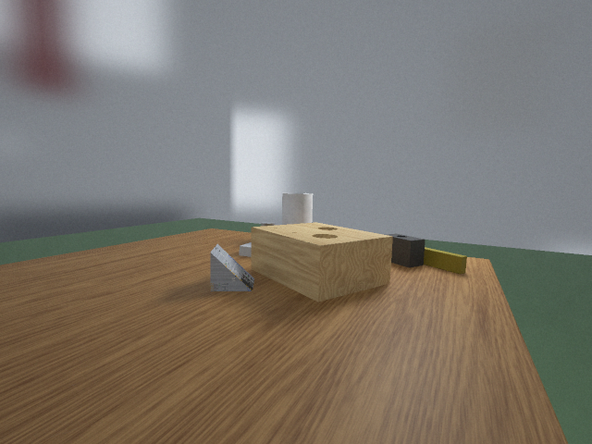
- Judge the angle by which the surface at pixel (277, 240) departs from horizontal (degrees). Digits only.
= 90
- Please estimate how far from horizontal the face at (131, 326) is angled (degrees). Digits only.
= 0
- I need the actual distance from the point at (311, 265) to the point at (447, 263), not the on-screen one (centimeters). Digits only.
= 30.1
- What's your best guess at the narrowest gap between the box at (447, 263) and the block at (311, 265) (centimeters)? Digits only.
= 15.2
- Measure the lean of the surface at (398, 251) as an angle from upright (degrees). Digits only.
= 0
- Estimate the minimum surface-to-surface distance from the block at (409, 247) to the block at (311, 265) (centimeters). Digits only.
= 10.9
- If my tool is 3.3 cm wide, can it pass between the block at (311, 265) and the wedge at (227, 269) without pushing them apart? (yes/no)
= No.
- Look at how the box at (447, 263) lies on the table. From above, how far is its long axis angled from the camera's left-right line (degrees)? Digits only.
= 58
